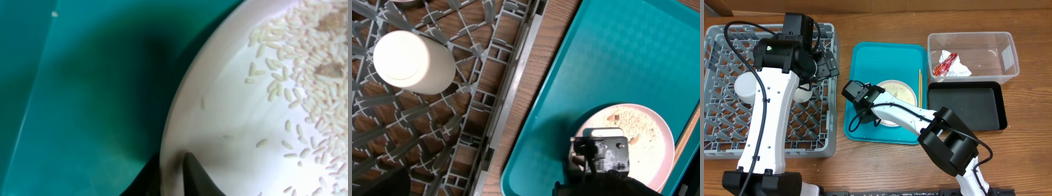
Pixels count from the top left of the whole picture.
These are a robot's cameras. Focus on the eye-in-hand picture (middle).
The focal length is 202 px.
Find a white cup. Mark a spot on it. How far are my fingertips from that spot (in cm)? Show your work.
Where the fingertips would meet: at (505, 178), depth: about 9.5 cm
White cup: at (410, 61), depth: about 19.7 cm
Forward = object depth - fingertip depth = 19.7 - 9.5 = 10.2 cm
Right of the fingertips: about -9.4 cm
Down from the fingertips: about -7.8 cm
Total distance = sqrt(forward^2 + right^2 + down^2) = sqrt(10.2^2 + (-9.4)^2 + (-7.8)^2) = 15.9 cm
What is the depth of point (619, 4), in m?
0.323
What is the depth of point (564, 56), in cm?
32.7
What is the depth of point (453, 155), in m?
0.325
